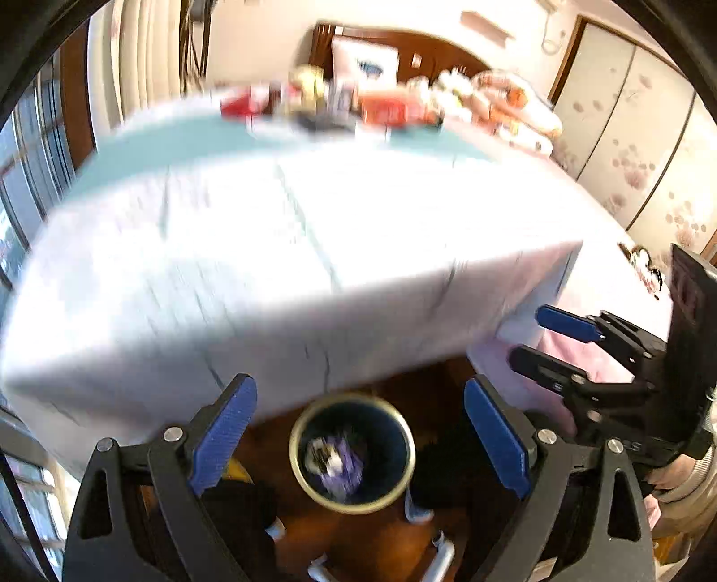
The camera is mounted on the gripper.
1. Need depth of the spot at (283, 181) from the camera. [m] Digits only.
0.209
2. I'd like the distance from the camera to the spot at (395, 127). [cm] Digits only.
37.1
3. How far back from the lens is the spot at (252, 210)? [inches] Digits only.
7.0
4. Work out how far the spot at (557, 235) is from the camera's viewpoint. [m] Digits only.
0.273
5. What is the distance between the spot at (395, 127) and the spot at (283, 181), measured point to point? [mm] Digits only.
267
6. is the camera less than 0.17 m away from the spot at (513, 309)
no
